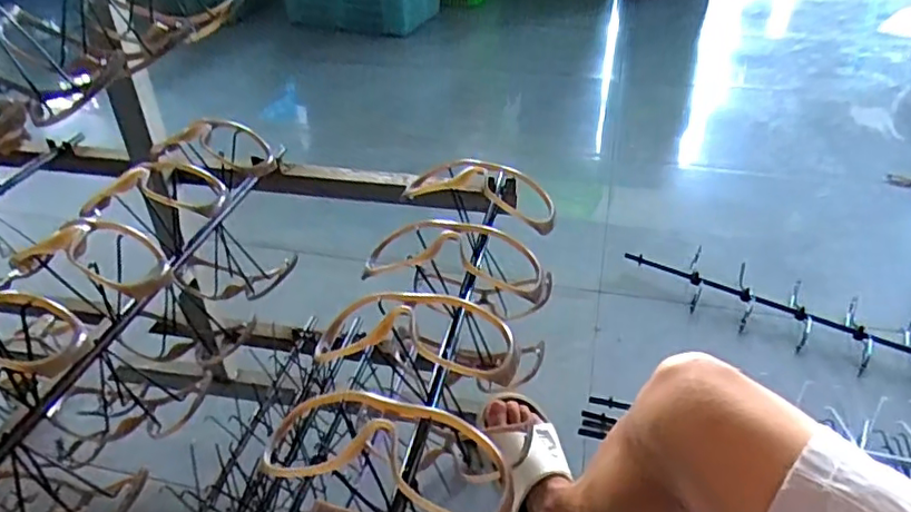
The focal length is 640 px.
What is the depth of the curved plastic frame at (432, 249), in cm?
46.4
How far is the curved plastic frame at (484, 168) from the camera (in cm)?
52.3
